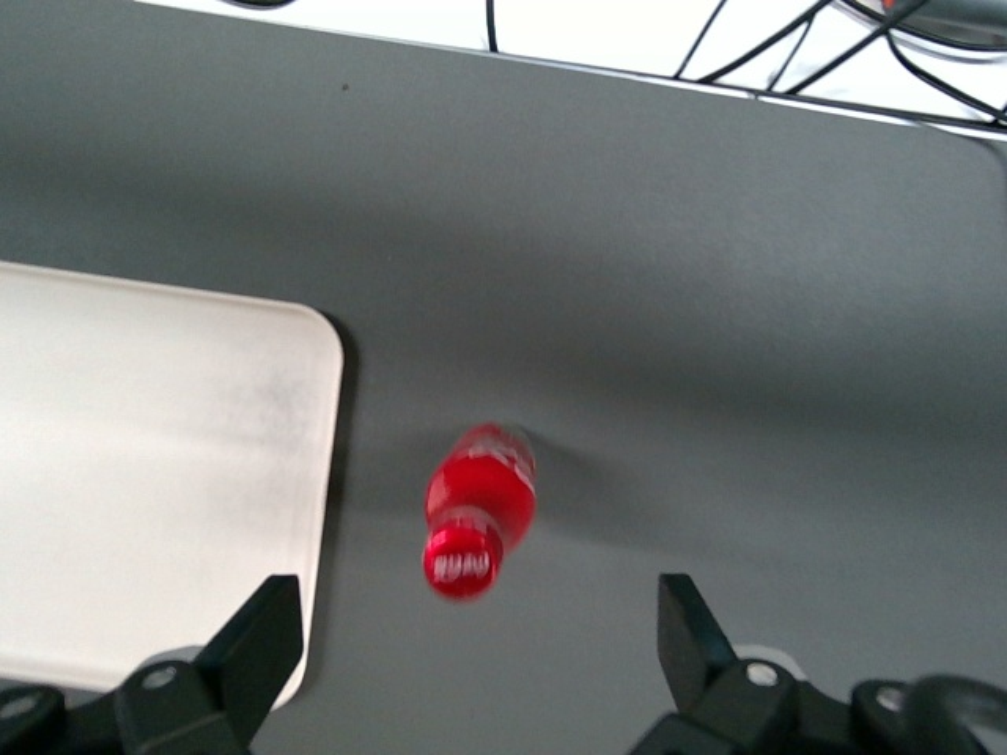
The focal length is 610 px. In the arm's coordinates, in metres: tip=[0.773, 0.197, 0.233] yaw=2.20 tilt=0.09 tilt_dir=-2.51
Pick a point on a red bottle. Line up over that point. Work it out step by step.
Red bottle: at (480, 491)
Where the gripper would land: (485, 514)
Offset right in the picture ≈ -0.003 m
Offset up in the picture ≈ 0.002 m
Picture right, in the arm's axes = (cos(yaw), sin(yaw)) = (cos(2.20), sin(2.20)) = (-0.589, 0.808)
Picture up, in the arm's axes = (-sin(yaw), cos(yaw)) = (-0.808, -0.589)
Move = offset right × picture right + offset up × picture up = -0.003 × (-0.589, 0.808) + 0.002 × (-0.808, -0.589) = (0.000, -0.004) m
Goal = tip + move = (0.773, 0.197) + (0.000, -0.004) = (0.773, 0.193) m
Length of the move = √(0.000² + (-0.004)²) = 0.004 m
Lined up already (within 0.02 m)? 0.004 < 0.02, so yes
